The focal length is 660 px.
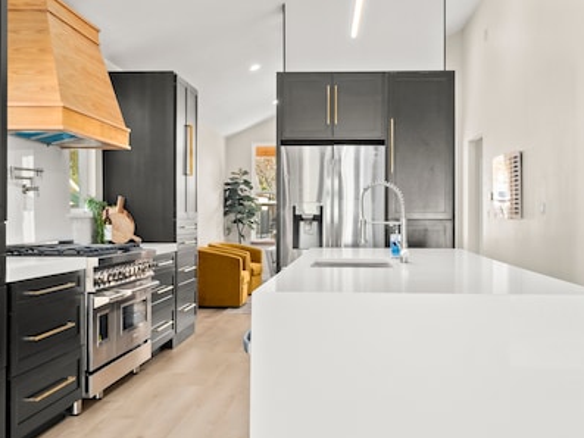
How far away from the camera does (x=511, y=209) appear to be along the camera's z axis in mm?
6758

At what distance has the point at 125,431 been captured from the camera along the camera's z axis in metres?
3.36

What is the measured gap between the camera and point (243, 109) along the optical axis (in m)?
10.3

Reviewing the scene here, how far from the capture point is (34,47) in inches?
160

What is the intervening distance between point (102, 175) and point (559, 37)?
4016 mm

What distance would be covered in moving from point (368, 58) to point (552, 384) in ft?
17.4

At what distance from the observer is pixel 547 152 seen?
5.67 m

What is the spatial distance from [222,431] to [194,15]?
156 inches

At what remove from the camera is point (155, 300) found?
197 inches

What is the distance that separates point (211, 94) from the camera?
8716 mm

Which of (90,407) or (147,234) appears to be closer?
(90,407)

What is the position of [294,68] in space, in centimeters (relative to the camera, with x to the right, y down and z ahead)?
(3, -154, 674)

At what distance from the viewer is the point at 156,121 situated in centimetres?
565

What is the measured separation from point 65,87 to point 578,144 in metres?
3.69

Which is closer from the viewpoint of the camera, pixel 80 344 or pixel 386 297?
pixel 386 297

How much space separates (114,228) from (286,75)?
1.93m

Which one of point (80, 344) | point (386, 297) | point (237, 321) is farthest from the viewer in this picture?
point (237, 321)

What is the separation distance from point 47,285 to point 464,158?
22.8ft

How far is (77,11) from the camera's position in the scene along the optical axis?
4.97m

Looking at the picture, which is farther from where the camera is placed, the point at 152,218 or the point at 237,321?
the point at 237,321

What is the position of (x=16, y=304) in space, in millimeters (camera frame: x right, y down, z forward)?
(-1200, 376, 2945)

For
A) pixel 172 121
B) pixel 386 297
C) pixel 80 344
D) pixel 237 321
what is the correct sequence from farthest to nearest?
pixel 237 321 > pixel 172 121 > pixel 80 344 > pixel 386 297

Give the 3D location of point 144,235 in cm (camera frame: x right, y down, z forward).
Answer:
(-124, 14, 566)
